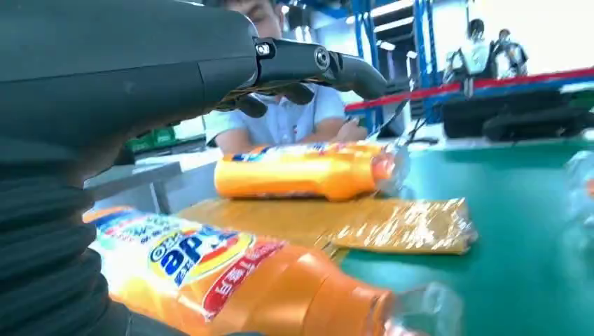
**Question:** How much distance separates the camera from the spot at pixel (537, 127)?
**Answer:** 21.4 inches

